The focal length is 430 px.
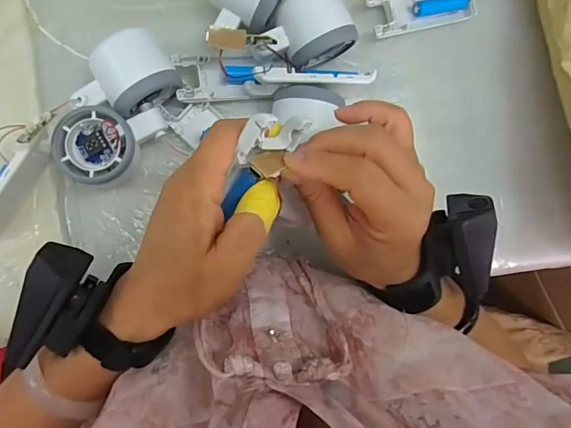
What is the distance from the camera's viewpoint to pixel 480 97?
1.358 ft

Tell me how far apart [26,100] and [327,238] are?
271 mm

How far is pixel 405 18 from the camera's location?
1.276 ft

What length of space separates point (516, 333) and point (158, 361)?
91.1cm

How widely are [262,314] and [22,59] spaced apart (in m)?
0.282

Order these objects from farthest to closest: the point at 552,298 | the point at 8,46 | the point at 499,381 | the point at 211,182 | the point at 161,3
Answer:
the point at 552,298, the point at 161,3, the point at 8,46, the point at 499,381, the point at 211,182

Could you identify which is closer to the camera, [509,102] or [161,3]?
[161,3]

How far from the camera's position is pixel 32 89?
1.076 ft

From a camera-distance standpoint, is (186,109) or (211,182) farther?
(186,109)

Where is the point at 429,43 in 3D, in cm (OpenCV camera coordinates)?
(13.3, -16.1, 40.5)

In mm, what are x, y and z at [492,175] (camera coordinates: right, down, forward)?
(189, -38, 416)

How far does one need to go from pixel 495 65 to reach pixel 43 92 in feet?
1.339

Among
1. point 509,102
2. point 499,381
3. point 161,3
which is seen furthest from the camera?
point 509,102

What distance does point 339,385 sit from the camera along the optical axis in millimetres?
255

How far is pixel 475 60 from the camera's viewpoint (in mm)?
411

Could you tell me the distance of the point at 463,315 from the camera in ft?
1.144

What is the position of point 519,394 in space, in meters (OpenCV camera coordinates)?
(0.122, 0.094, 0.249)

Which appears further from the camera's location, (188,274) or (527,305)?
(527,305)

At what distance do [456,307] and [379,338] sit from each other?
0.092 metres

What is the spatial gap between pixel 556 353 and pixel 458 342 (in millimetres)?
826

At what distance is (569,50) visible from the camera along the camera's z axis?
0.375 m

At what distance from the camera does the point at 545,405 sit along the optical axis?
0.242 meters

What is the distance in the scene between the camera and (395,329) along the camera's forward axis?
287 mm
